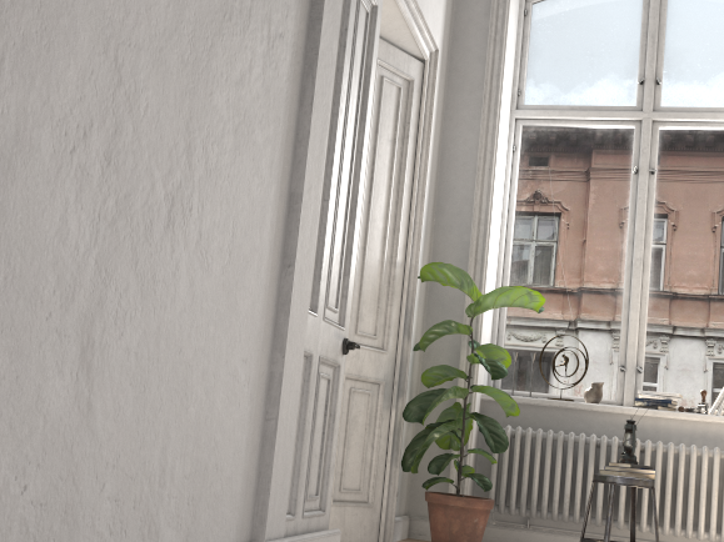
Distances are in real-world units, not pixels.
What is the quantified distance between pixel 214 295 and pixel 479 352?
3.55 metres

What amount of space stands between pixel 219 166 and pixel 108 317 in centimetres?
85

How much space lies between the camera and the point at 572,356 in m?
7.35

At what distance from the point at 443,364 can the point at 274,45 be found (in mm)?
3463

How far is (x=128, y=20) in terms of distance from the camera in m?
2.82

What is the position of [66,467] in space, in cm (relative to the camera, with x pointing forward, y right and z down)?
(265, -72, 48)

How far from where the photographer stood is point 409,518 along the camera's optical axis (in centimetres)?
685

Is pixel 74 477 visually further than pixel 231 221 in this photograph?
No

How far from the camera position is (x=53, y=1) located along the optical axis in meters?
2.46

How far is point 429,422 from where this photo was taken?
6975mm

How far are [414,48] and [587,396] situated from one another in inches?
95.7

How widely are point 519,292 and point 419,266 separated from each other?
25.9 inches

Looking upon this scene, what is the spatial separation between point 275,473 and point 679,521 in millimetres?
3280

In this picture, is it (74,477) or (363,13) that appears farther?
(363,13)

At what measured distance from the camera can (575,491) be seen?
6.80 meters

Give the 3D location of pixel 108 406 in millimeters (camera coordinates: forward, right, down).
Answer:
(2848, -661, 354)

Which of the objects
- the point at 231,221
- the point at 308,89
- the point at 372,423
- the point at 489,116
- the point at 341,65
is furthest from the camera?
the point at 489,116

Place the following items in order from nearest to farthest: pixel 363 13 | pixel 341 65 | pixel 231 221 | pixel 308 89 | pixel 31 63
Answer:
pixel 31 63, pixel 231 221, pixel 308 89, pixel 341 65, pixel 363 13

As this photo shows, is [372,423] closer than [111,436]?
No

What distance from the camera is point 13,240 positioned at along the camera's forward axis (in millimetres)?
2355

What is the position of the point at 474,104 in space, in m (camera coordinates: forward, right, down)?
(7.26, 0.72, -1.08)

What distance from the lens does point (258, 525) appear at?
4.05 meters

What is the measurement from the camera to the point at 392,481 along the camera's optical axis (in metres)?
6.32
